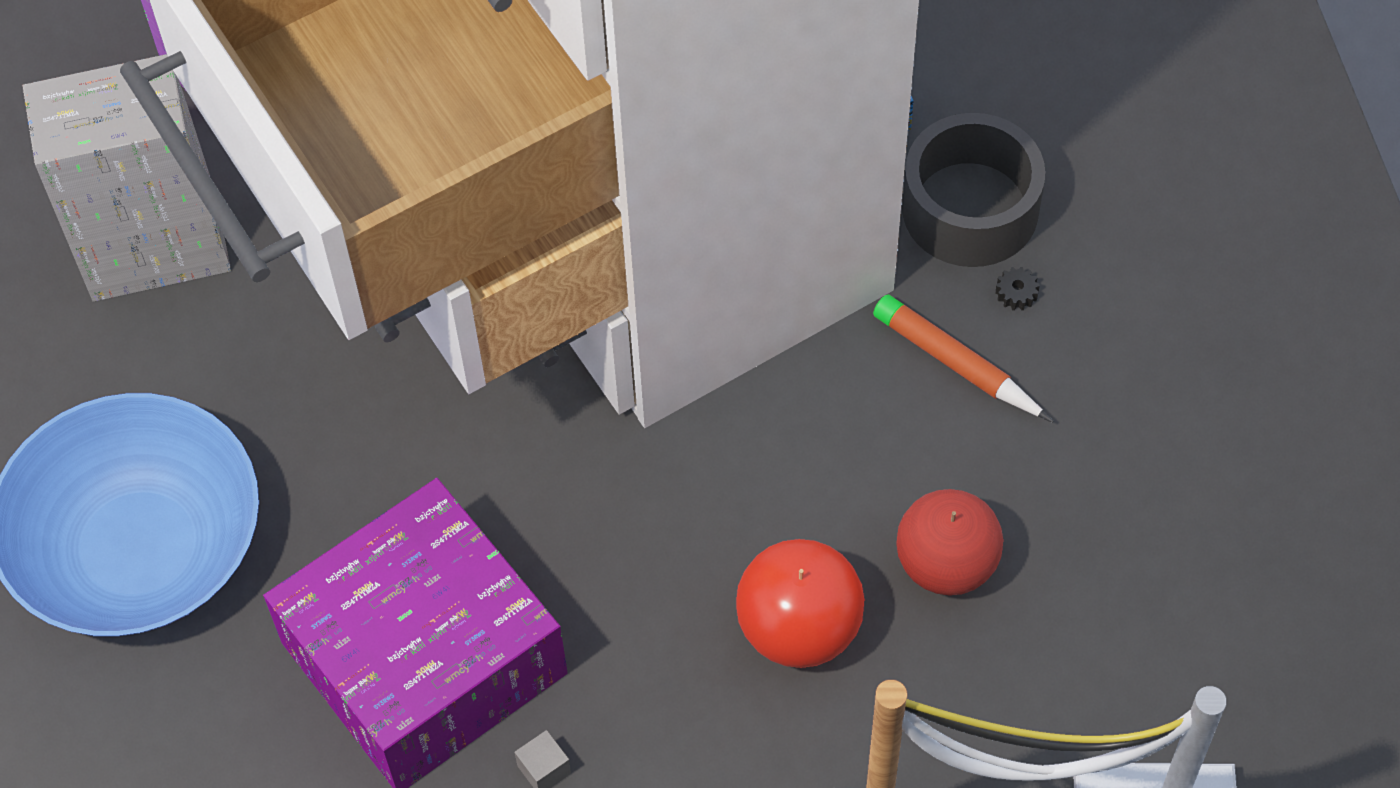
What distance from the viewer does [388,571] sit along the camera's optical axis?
1630 millimetres

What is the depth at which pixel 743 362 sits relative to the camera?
1.766 m

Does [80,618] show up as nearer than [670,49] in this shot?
No

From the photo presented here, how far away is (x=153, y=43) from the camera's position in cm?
192.1

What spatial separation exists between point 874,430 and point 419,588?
329mm

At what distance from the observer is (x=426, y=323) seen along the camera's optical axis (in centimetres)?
162.9

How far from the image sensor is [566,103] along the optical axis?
1571 mm

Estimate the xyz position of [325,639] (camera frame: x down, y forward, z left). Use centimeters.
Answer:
(14.8, 160.9, 22.6)

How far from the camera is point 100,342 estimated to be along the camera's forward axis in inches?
70.85

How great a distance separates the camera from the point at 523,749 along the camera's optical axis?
162.6cm

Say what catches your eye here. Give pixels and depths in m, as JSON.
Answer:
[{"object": "bowl", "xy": [124, 514], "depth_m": 1.731}, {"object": "gear", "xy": [1020, 282], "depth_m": 1.801}]

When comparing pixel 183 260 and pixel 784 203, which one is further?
pixel 183 260

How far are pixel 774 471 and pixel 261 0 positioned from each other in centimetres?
45.1

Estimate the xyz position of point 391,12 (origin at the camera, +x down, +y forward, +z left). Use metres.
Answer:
(-0.230, 1.606, 0.186)

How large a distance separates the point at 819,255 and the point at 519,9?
255 millimetres

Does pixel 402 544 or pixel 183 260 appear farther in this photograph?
pixel 183 260

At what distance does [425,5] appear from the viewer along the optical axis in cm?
160.8

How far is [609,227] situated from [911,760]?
380mm
